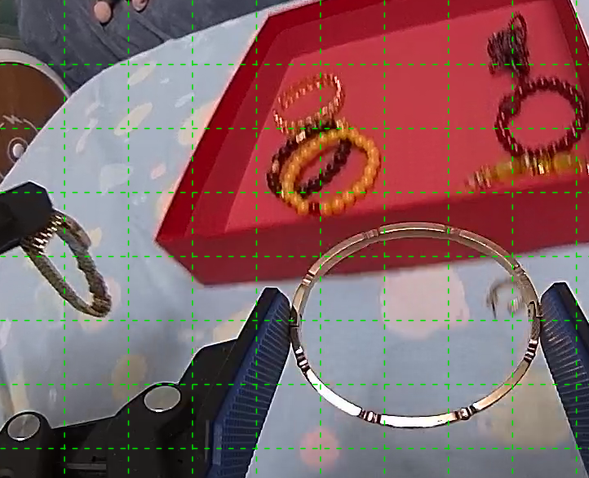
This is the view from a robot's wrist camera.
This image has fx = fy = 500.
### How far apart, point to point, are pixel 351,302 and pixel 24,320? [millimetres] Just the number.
307

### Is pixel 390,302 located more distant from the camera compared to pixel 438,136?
Nope

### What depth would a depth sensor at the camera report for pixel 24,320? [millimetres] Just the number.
396

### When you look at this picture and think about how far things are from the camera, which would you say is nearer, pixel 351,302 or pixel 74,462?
pixel 74,462

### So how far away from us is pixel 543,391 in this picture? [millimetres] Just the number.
178

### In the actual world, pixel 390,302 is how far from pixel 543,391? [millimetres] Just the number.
87

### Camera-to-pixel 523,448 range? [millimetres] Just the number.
169

